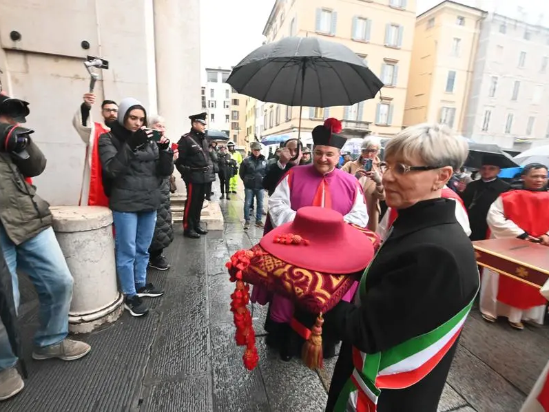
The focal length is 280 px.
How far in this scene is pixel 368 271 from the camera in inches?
48.2

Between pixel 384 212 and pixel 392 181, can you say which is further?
pixel 384 212

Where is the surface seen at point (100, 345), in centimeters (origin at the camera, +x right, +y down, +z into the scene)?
(-154, 123, 245)

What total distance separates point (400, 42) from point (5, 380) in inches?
1304

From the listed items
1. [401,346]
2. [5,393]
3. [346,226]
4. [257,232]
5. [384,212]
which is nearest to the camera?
[401,346]

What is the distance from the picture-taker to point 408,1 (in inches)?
1043

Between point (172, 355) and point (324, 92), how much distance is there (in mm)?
3127

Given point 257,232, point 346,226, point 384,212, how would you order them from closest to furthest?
point 346,226
point 384,212
point 257,232

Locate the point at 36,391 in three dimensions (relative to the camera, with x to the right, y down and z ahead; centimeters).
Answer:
(-168, 131, 196)

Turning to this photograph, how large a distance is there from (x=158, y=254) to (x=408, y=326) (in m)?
3.74

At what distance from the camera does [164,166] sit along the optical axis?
297 cm

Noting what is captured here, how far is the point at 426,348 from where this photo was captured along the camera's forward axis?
3.66ft

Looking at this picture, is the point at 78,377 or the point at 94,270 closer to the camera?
the point at 78,377

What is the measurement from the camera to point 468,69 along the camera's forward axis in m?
27.9

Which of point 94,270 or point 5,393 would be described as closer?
point 5,393

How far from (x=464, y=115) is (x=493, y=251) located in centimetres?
3280

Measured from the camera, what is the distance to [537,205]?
328 centimetres

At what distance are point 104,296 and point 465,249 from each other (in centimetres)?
296

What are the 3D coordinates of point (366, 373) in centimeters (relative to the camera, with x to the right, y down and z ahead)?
(38, 70, 117)

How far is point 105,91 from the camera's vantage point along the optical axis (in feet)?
15.1

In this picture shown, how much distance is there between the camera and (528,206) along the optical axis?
3.30 metres

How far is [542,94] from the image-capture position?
29210mm

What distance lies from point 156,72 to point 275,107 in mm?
27214
